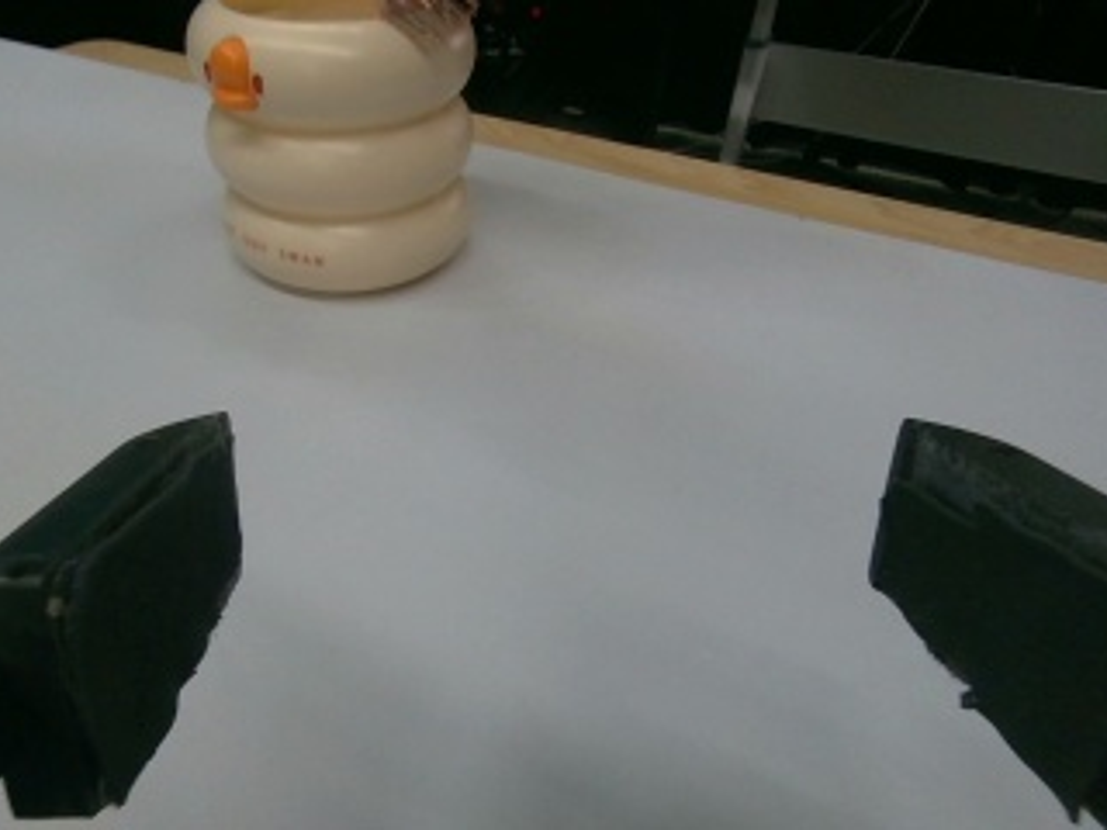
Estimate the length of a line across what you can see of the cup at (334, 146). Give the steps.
True size ≈ 9.4 cm
Edge pixels: (209, 146), (468, 146)
Size in the image = 468 − 209 = 259 px
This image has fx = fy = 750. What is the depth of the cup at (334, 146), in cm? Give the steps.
Depth = focal length × true size ÷ size in the image = 750 × 9.4 ÷ 259 = 27.2 cm
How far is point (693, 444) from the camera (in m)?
0.23
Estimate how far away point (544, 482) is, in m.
0.22
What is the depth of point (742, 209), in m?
0.37
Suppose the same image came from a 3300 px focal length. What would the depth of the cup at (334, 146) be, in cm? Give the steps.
Depth = focal length × true size ÷ size in the image = 3300 × 9.4 ÷ 259 = 119.8 cm
